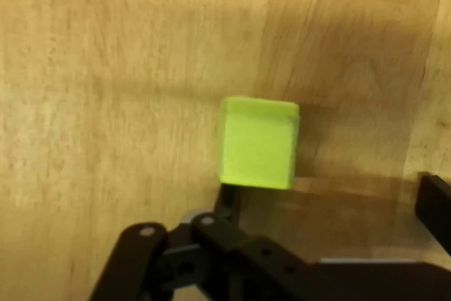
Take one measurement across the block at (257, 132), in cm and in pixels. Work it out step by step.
Actual size ≈ 3.4 cm
Opposite edges: (252, 186), (261, 99)
Size in the image = √((261 - 252)² + (186 - 99)²) = 87 px
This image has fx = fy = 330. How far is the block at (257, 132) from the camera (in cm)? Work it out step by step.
Depth = focal length · actual size / size in the image = 330 · 3.4 / 87 = 12.9 cm
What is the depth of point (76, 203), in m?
0.155
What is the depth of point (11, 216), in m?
0.155
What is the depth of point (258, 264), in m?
0.085
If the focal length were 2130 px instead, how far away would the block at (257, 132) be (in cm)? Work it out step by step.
Depth = focal length · actual size / size in the image = 2130 · 3.4 / 87 = 83.2 cm
